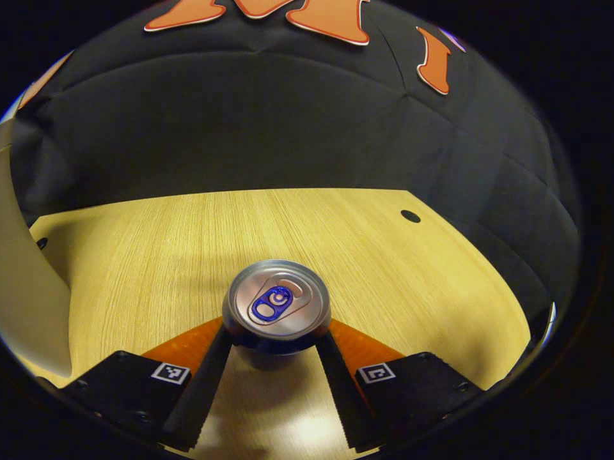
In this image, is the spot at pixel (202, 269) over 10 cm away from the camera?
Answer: Yep.
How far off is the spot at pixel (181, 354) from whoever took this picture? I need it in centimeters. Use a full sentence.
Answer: In this image, the depth of the spot at pixel (181, 354) is roughly 7.5 cm.
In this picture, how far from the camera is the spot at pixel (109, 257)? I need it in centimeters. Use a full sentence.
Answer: Seen from the camera, the spot at pixel (109, 257) lies at a depth of 20.5 cm.
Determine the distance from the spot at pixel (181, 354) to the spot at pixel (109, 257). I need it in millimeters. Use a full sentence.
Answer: The real-world distance between the spot at pixel (181, 354) and the spot at pixel (109, 257) is approximately 275 mm.
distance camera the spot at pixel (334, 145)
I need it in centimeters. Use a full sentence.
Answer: The estimated depth of the spot at pixel (334, 145) from the camera is 37.1 cm.
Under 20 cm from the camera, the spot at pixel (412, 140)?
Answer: Nope.
